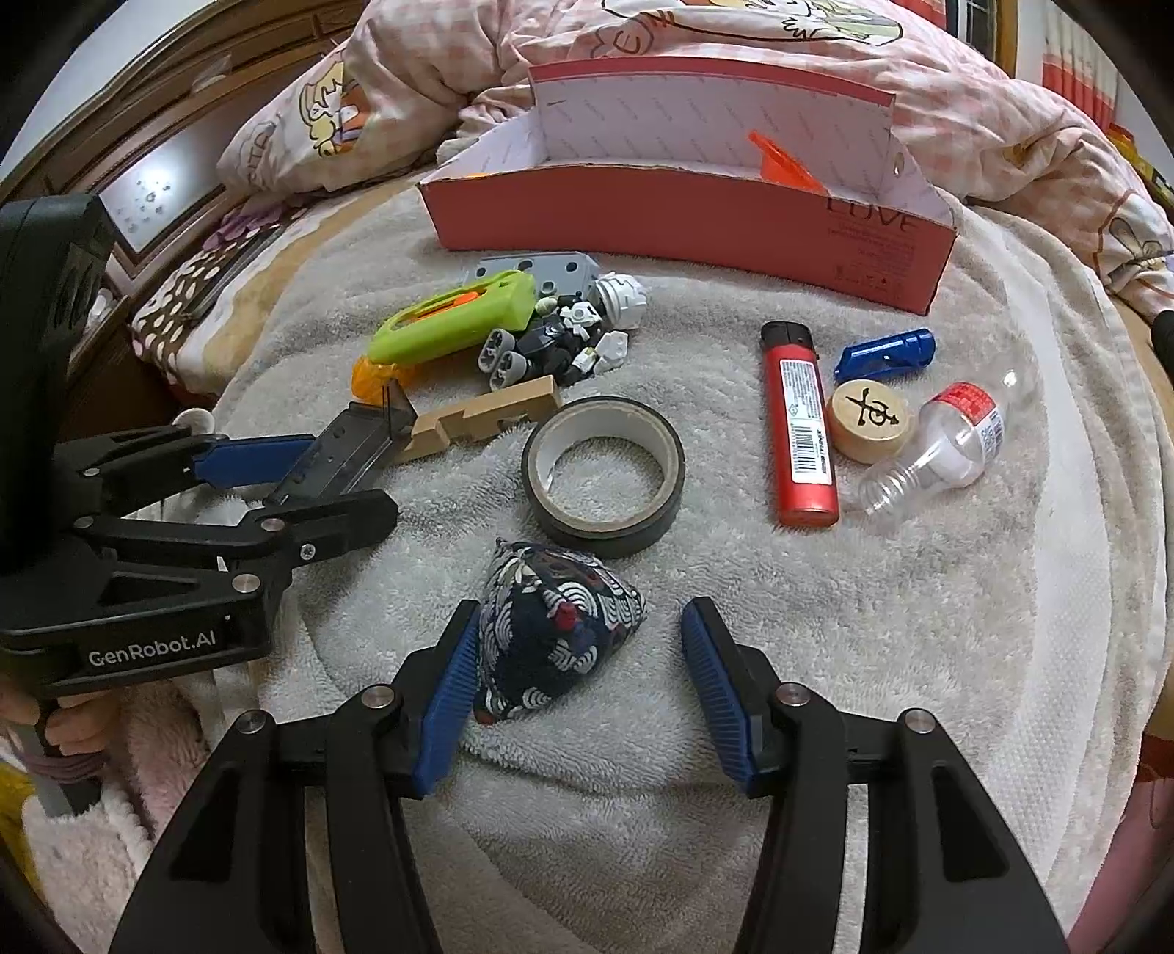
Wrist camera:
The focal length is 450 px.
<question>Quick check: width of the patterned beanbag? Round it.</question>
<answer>Maybe 0.03 meters.</answer>
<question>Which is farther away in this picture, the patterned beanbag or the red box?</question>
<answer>I'd go with the red box.</answer>
